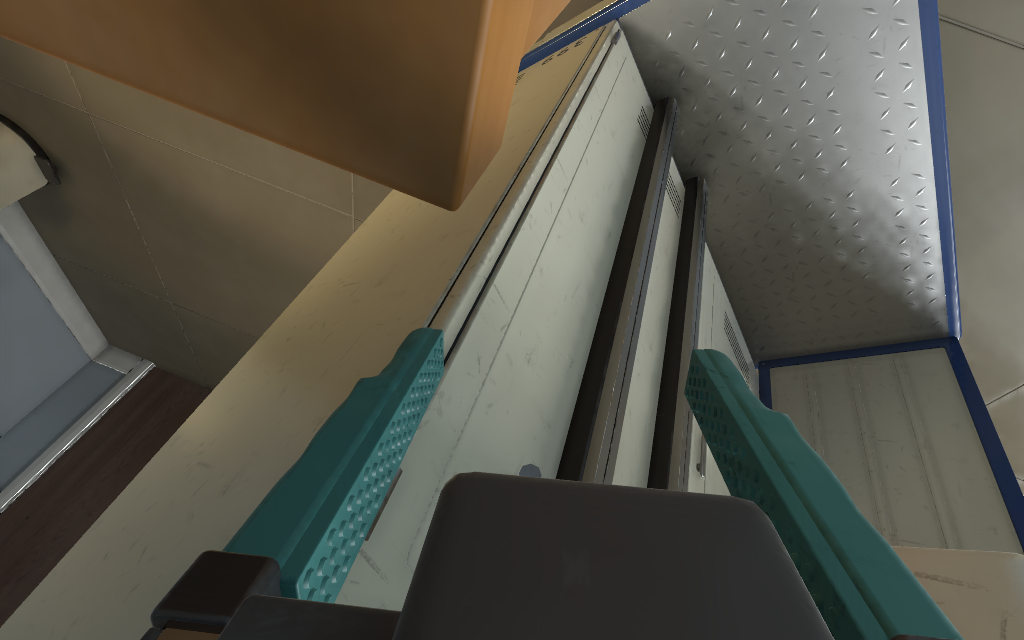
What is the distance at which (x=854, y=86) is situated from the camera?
67.7cm

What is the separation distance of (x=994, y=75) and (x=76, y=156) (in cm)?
220.6

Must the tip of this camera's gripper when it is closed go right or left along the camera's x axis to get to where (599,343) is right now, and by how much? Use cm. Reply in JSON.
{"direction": "right", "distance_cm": 5.4}

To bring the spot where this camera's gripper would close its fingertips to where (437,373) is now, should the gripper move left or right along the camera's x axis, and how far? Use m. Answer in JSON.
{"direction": "left", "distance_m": 0.041}

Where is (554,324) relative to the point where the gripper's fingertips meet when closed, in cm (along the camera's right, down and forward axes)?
(1.4, -1.0, 20.1)

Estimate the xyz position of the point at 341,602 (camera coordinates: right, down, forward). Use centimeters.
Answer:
(-6.6, 10.9, 19.3)

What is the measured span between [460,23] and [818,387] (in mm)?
1081

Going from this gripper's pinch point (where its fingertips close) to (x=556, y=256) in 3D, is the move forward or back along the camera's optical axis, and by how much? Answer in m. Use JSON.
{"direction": "forward", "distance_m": 0.224}

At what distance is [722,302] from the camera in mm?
874

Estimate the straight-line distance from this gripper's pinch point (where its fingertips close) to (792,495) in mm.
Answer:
82

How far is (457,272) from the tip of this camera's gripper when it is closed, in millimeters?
165

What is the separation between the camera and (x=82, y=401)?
7.455ft

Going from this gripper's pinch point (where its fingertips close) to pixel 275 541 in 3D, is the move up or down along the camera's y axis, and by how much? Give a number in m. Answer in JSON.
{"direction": "down", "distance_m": 0.021}

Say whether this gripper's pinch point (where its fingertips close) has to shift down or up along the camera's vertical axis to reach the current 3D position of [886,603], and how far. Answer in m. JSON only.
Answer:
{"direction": "down", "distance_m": 0.028}

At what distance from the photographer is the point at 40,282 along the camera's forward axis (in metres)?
2.005

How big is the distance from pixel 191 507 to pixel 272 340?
0.551ft

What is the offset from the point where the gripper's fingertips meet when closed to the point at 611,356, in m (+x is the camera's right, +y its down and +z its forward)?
(0.061, 0.015, 0.225)

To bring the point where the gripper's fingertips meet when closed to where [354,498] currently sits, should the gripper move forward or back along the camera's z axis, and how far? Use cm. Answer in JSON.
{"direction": "back", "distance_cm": 7.4}

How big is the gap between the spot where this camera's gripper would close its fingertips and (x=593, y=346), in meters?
0.247

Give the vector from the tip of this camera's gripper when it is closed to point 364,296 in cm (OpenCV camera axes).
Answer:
(-12.7, -3.1, 20.5)
